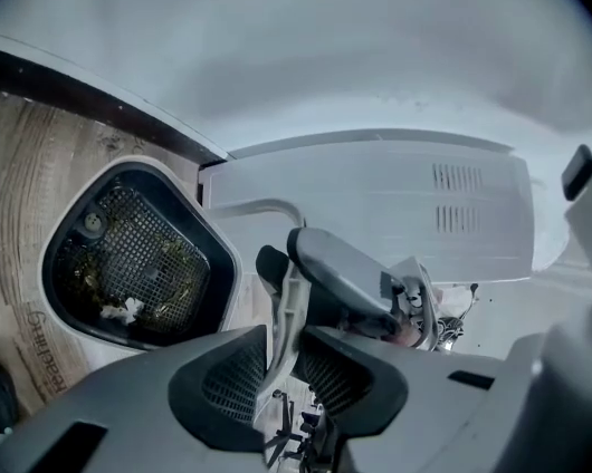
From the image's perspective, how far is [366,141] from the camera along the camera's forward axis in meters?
0.28

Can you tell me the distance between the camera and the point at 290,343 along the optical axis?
97mm

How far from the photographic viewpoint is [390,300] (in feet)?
0.34

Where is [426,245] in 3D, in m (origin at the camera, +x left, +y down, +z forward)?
(-0.223, 0.013, 0.252)

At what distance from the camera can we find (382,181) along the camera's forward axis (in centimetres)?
27.1

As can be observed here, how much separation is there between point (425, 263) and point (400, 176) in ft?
0.51

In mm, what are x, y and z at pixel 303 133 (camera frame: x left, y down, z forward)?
(-16, -199, 299)

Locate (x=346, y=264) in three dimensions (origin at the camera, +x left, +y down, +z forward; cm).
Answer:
(-3.1, 1.7, 9.9)

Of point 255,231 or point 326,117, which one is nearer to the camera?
point 326,117

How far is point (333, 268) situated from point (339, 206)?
217 millimetres

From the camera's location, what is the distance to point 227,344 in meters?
0.07

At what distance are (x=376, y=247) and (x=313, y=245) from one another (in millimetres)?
222

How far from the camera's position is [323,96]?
20.4cm

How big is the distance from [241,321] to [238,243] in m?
0.37

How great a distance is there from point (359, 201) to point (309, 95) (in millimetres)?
182

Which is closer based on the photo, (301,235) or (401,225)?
(301,235)

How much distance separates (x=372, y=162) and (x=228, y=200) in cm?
29.7

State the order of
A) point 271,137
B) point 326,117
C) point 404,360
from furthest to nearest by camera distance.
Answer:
point 271,137
point 326,117
point 404,360

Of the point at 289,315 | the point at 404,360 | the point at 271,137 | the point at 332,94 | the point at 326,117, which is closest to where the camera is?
the point at 404,360

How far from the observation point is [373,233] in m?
0.28

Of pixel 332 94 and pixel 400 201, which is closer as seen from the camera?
pixel 332 94

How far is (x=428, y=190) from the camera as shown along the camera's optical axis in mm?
249

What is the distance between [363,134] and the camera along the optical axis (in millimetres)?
283
